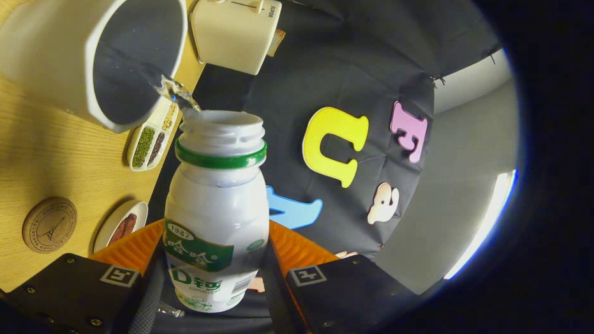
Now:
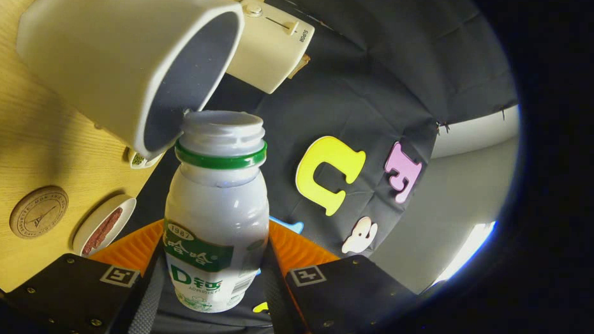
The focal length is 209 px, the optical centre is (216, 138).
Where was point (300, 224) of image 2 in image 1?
[318, 201]
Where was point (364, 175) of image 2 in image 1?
[371, 140]
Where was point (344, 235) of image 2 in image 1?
[367, 205]
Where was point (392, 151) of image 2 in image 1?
[394, 111]
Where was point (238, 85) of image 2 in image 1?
[225, 74]
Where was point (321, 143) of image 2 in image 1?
[321, 115]
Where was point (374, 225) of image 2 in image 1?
[394, 190]
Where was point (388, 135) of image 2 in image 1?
[386, 95]
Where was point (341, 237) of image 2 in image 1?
[363, 208]
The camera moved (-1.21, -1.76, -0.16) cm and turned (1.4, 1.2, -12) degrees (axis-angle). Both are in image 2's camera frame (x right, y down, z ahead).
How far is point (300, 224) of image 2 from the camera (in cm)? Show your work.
Match in image 1: (318, 201)
Lens distortion: too large to triangulate
Estimated depth ≈ 72.3 cm
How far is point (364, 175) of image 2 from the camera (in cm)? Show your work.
Match in image 1: (371, 140)
Lens distortion: too large to triangulate
Estimated depth ≈ 78.1 cm
